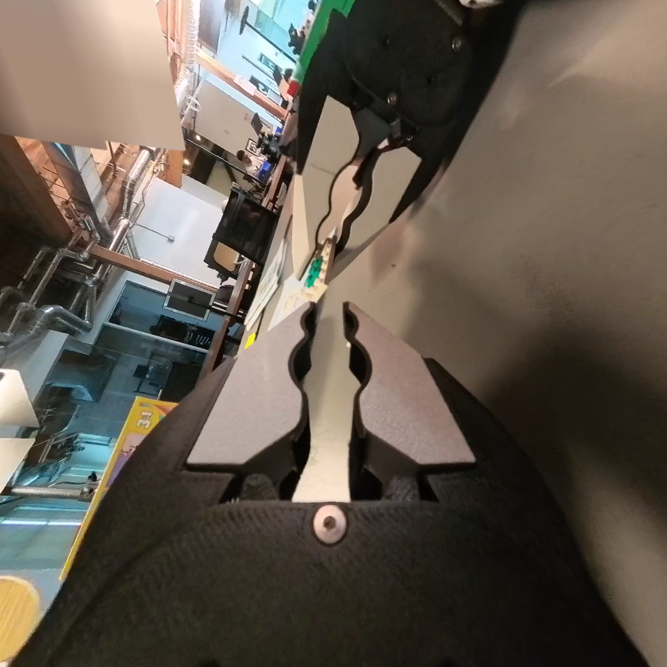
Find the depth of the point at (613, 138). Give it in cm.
I'd estimate 10.0 centimetres.
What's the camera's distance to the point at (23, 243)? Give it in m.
Somewhere near 3.846 metres.
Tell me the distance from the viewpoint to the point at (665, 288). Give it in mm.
Around 76 millimetres.
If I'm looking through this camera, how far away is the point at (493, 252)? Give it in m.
Around 0.129 metres.
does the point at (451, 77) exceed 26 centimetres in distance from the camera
no
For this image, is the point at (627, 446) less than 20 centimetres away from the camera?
yes
